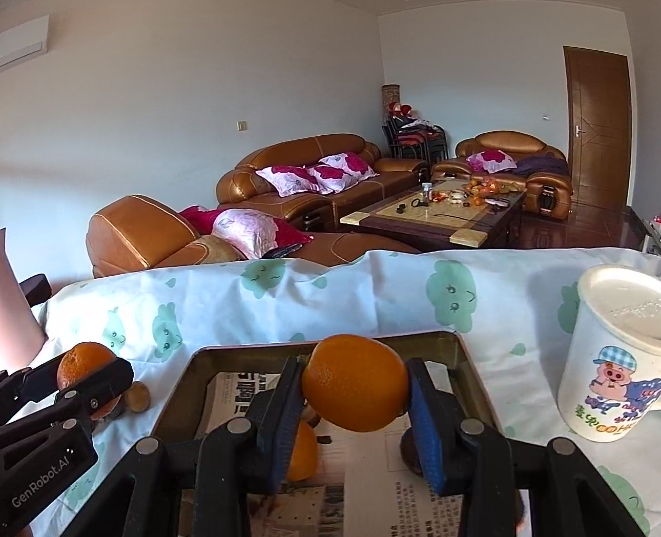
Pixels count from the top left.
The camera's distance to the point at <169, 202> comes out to 7.5 ft.
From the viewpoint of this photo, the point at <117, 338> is 1.0 ft away.
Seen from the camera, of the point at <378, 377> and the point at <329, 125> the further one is the point at <329, 125>.
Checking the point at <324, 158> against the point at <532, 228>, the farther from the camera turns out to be the point at <324, 158>.
